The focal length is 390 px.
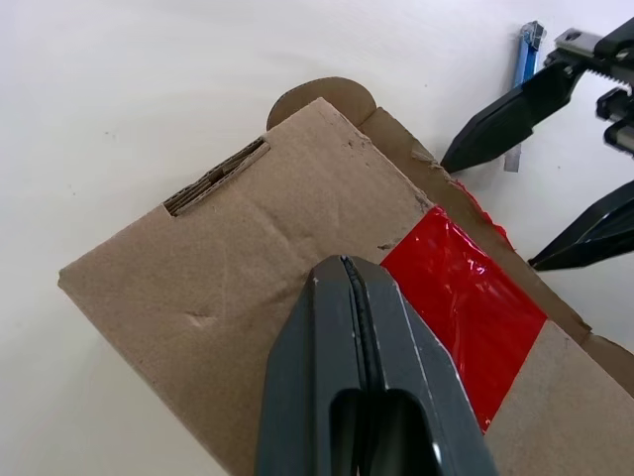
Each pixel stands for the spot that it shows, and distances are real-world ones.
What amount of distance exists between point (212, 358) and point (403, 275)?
0.056 metres

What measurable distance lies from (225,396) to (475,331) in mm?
69

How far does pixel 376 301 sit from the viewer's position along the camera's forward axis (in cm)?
7.1

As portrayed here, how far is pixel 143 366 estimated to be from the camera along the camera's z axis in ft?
0.286

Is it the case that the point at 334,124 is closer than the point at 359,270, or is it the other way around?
the point at 359,270

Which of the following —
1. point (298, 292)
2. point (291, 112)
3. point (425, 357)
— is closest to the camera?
point (425, 357)

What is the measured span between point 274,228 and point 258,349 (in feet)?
0.107

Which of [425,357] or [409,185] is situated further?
[409,185]

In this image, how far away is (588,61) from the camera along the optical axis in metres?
0.179

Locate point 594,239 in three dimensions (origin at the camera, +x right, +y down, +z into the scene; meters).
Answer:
(0.110, 0.000, 0.153)

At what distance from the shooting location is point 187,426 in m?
0.083

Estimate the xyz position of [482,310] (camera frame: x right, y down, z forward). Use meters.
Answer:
(0.047, 0.020, 0.111)

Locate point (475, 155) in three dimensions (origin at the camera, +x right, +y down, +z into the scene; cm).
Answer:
(8.6, -4.6, 20.9)

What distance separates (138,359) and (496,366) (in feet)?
0.305

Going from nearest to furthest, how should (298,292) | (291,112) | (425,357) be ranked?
(425,357), (298,292), (291,112)

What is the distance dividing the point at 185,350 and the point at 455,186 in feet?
0.360

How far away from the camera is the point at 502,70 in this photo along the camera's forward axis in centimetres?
27.8

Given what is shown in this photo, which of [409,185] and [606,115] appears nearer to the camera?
[409,185]

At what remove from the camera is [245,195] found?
0.351ft

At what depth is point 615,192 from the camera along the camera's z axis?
0.155 metres

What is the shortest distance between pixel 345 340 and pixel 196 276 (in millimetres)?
48

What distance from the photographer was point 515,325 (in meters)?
0.112

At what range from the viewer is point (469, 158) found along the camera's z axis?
210 millimetres
